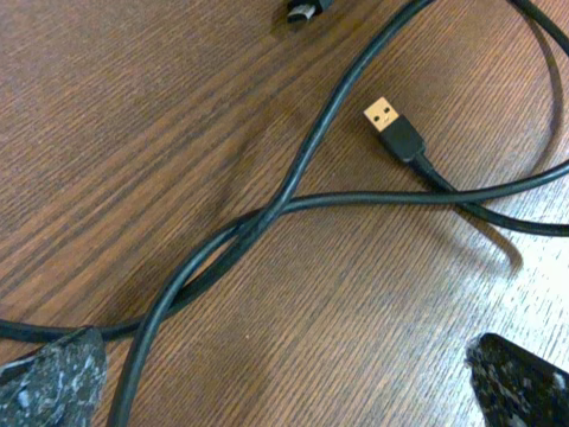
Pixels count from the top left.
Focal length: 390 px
(1) Please compute the straight-line distance between pixel <123, 55> and pixel <213, 63>. Answer in cm.
Solution: Approx. 4.1 cm
(2) Distance from pixel <355, 293> to pixel <122, 255> in cm?
Solution: Approx. 9.1 cm
(3) How far away does pixel <122, 255> sit from the point where this was shot in cm?
Solution: Approx. 14.6 cm
(4) In this picture, how far from the camera is pixel <123, 55> in cm?
Solution: Approx. 18.1 cm
